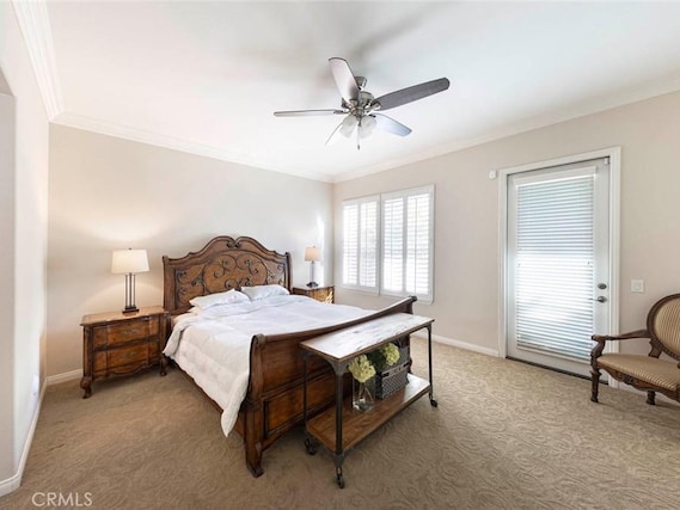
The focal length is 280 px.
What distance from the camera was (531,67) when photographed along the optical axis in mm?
2247

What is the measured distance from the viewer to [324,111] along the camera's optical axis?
2312mm

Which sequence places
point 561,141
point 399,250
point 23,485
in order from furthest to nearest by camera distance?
point 399,250 → point 561,141 → point 23,485

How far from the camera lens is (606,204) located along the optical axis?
9.04 feet

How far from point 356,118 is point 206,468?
280cm

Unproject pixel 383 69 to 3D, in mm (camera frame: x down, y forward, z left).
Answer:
(-1530, 2275, -357)

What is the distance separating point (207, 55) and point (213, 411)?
2903 mm

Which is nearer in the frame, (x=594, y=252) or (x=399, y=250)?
(x=594, y=252)

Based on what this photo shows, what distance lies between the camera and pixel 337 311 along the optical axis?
334 centimetres

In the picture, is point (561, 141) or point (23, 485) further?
point (561, 141)

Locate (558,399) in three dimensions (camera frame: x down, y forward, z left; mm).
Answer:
(1332, 2522, -2017)

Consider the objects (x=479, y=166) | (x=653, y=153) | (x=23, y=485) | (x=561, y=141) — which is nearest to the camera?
(x=23, y=485)

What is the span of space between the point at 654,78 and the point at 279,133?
3.69 m

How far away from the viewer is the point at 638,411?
7.59ft

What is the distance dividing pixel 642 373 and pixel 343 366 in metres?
2.40

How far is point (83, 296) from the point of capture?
10.0 ft

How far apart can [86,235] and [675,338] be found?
5756 millimetres

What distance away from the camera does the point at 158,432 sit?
7.02ft

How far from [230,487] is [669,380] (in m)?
3.13

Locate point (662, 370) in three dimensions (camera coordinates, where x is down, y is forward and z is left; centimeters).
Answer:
(91, 213, -253)

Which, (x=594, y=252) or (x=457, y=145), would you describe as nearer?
(x=594, y=252)

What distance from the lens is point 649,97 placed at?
2.51 m

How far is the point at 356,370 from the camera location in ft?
6.42
